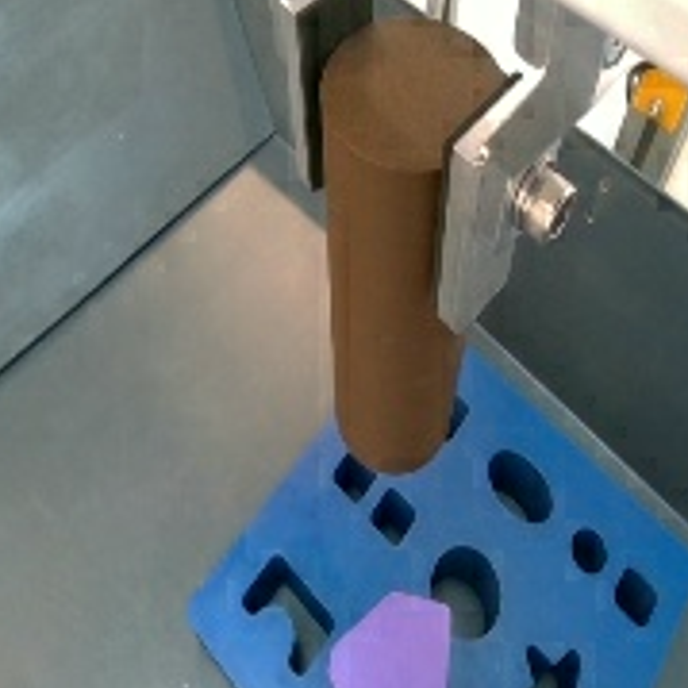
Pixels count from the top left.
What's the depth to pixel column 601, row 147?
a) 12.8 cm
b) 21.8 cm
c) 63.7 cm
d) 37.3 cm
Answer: d) 37.3 cm
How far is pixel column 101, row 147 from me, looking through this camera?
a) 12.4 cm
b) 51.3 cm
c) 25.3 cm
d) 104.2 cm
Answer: b) 51.3 cm
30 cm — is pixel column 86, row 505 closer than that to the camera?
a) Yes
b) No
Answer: b) No
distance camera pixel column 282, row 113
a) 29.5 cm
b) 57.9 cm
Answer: b) 57.9 cm
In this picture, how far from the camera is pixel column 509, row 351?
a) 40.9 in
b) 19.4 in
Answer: b) 19.4 in
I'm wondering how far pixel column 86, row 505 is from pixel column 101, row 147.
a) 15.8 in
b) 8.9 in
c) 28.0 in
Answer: b) 8.9 in
